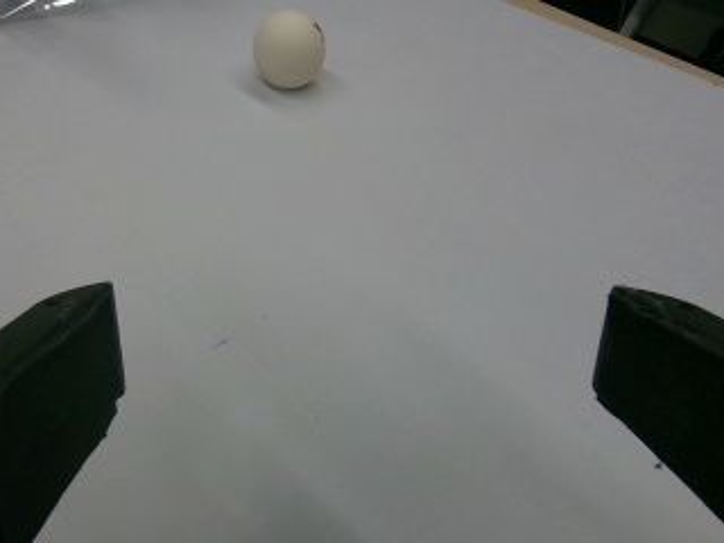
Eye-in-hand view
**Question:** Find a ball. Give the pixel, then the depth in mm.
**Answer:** (290, 48), 253 mm

